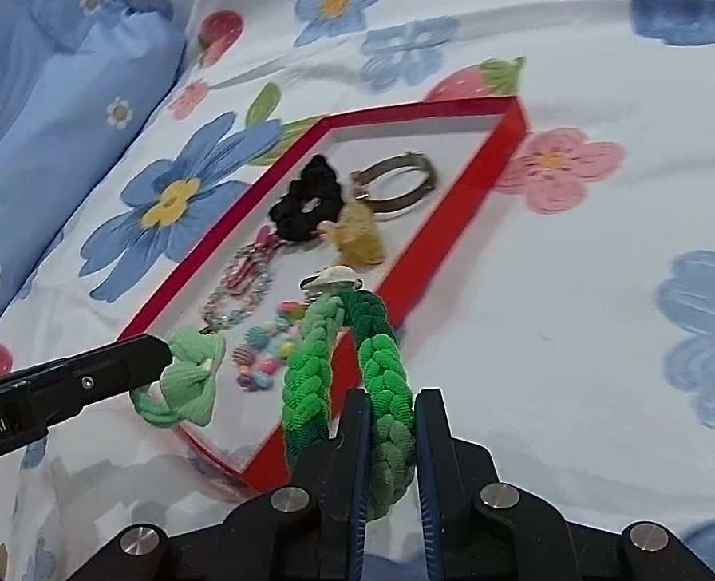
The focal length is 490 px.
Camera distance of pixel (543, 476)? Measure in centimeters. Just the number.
16.5
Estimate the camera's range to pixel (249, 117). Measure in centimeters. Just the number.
54.9
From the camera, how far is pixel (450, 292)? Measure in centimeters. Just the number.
25.2
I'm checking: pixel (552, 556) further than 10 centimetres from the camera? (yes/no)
No
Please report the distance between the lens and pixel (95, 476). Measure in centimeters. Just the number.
23.1
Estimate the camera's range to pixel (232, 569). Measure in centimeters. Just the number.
6.0
